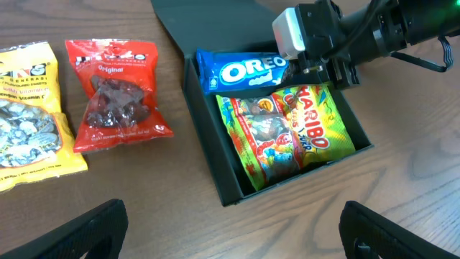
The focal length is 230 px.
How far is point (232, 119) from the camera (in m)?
0.325
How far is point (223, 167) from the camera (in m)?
0.273
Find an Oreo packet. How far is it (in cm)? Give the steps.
Position in the image: (245, 70)
Edge pixels: (244, 52), (248, 88)
Size in the image = sqrt((248 - 244)^2 + (88 - 52)^2) = 36 px
True size ≈ 4.9 cm
Distance = focal length * true size / size in the image = 230 * 4.9 / 36 = 31.3 cm
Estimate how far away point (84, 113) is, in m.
0.277
